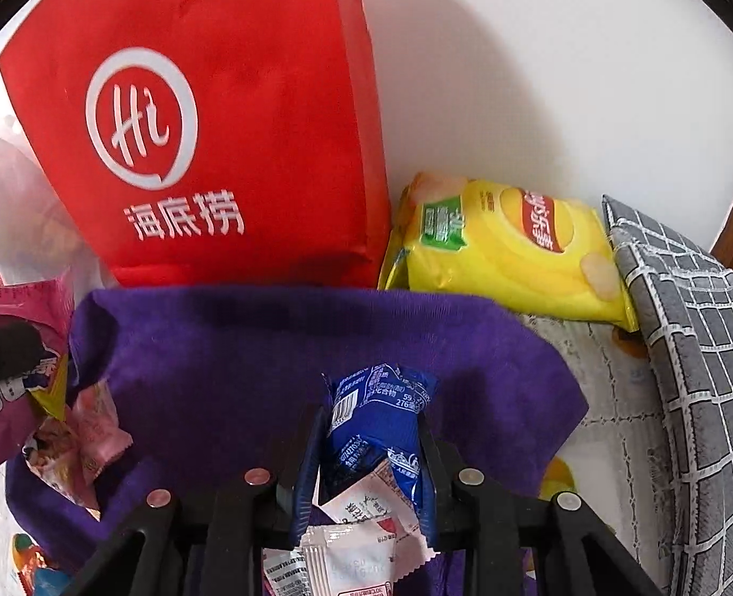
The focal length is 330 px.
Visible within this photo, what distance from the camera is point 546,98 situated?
0.200 m

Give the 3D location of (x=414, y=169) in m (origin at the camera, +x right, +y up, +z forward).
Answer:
(0.041, 0.109, 0.262)

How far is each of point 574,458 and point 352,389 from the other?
13.4 cm

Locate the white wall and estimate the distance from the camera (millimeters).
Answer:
(543, 76), 187 millimeters

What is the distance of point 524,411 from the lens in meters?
0.137

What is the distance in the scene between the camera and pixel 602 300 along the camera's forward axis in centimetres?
18.0

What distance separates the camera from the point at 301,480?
0.075m

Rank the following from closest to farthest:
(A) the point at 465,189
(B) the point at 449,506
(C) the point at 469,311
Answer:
(B) the point at 449,506
(C) the point at 469,311
(A) the point at 465,189

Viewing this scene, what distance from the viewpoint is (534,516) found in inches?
2.40

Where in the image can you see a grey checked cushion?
(703,373)

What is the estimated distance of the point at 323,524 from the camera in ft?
0.422

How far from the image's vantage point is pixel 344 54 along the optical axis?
9.5 cm

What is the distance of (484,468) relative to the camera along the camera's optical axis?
0.126 metres

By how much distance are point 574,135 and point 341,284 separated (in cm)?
23.7

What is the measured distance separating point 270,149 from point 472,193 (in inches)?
5.70

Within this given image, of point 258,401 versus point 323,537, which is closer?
point 323,537

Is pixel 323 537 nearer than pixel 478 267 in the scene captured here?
Yes

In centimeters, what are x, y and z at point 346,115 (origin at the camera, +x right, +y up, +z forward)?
(-0.8, 7.2, 11.6)

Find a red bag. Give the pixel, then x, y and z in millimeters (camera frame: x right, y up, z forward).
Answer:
(208, 145), at (-73, 73, 129)
